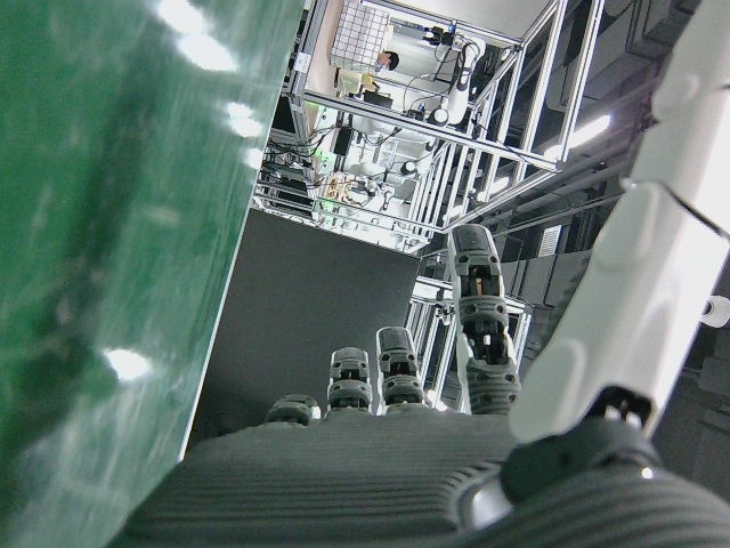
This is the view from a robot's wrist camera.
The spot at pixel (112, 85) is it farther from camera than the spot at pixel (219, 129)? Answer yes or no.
no

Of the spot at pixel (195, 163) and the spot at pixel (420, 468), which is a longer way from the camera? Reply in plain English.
Of the spot at pixel (195, 163) and the spot at pixel (420, 468), the more remote from the camera is the spot at pixel (195, 163).

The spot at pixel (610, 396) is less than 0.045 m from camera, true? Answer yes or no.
no

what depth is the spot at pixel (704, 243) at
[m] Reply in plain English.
The depth at the spot at pixel (704, 243) is 0.071 m.

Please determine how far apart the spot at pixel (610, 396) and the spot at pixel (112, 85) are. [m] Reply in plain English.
A string stretched from the spot at pixel (610, 396) to the spot at pixel (112, 85) would measure 0.095 m.

